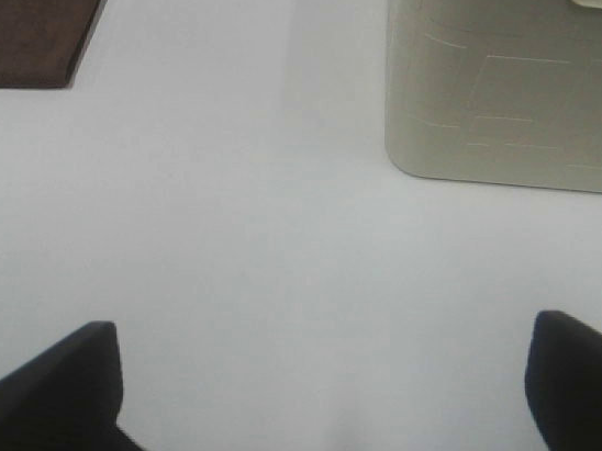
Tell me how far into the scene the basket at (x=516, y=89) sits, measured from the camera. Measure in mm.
322mm

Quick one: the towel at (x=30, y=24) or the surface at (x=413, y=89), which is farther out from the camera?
The towel at (x=30, y=24)

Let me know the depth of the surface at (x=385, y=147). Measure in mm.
436mm

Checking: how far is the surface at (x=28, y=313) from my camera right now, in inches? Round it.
14in

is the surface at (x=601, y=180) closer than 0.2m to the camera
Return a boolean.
False

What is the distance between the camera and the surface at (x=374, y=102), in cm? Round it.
46cm

